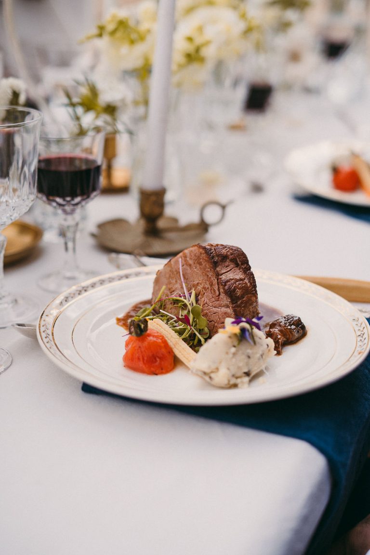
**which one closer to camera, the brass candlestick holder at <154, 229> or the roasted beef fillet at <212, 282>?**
roasted beef fillet

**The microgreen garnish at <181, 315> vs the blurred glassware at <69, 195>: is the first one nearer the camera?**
Yes.

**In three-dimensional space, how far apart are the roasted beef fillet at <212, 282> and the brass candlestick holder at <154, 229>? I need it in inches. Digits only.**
10.7

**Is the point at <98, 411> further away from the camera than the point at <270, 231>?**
No.

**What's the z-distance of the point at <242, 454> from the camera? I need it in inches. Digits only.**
23.2

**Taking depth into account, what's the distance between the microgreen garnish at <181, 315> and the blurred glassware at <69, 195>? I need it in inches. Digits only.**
7.9

